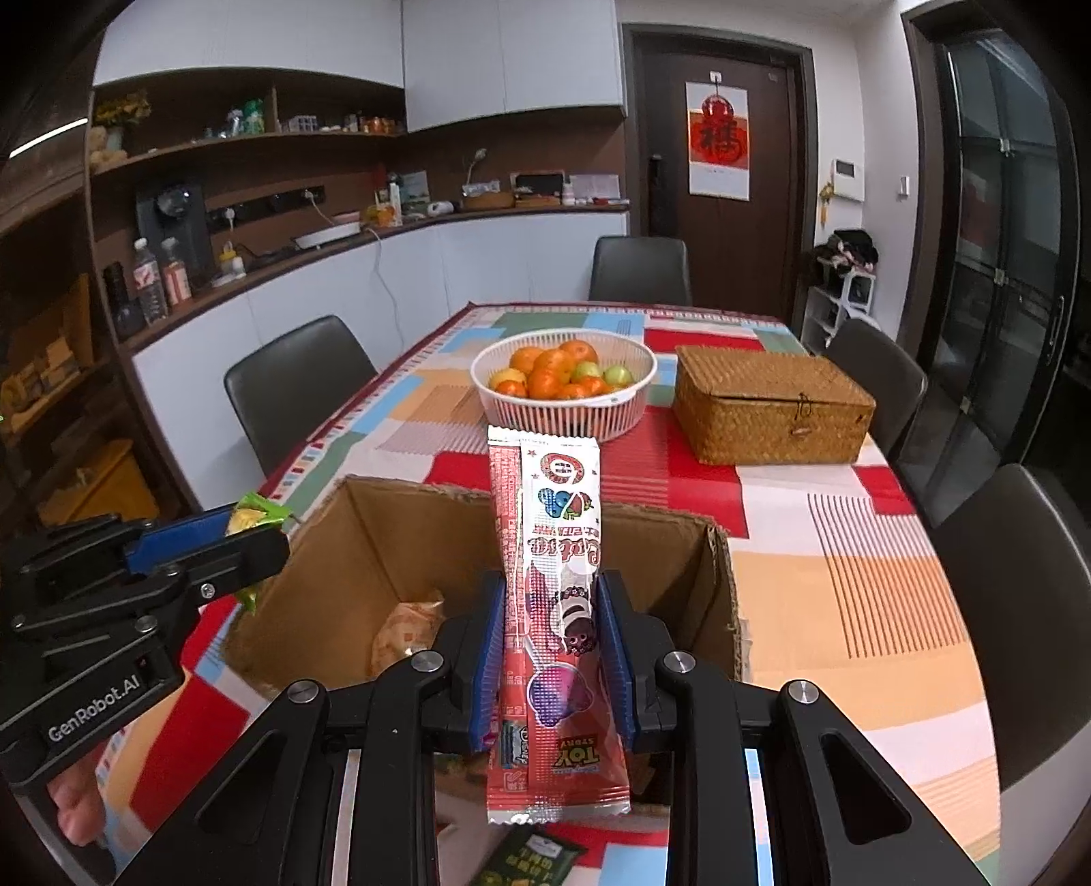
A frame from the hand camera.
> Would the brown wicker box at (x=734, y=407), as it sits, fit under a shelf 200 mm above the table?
yes
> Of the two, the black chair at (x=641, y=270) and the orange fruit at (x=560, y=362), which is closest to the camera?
the orange fruit
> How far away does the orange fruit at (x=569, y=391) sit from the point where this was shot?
around 502 mm
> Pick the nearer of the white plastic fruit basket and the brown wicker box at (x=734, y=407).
the brown wicker box
